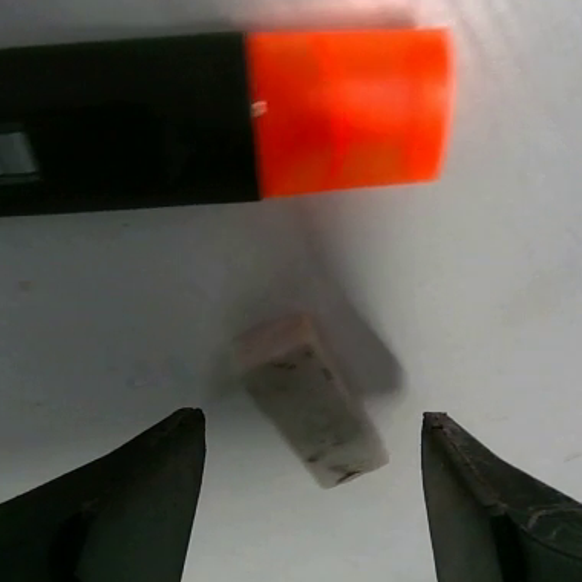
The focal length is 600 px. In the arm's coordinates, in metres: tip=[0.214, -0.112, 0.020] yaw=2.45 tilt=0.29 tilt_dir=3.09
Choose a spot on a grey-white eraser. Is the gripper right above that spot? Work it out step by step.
Grey-white eraser: pixel (290, 372)
Spot straight below the gripper: (309, 421)
Gap right in the image ~ -0.004 m
Gap up in the image ~ 0.017 m
Image right, in the arm's axes = (cos(yaw), sin(yaw)) = (cos(2.45), sin(2.45)) = (-0.770, 0.638)
Image up, in the arm's axes = (-sin(yaw), cos(yaw)) = (-0.638, -0.770)
Move = gap right * image right + gap up * image up = -0.004 * (-0.770, 0.638) + 0.017 * (-0.638, -0.770) = (-0.008, -0.016) m
New position = tip + move = (0.214, -0.112) + (-0.008, -0.016) = (0.206, -0.128) m
Length of the move = sqrt((-0.008)**2 + (-0.016)**2) = 0.018 m
Lined up (within 0.02 m)? 0.018 < 0.02, so yes
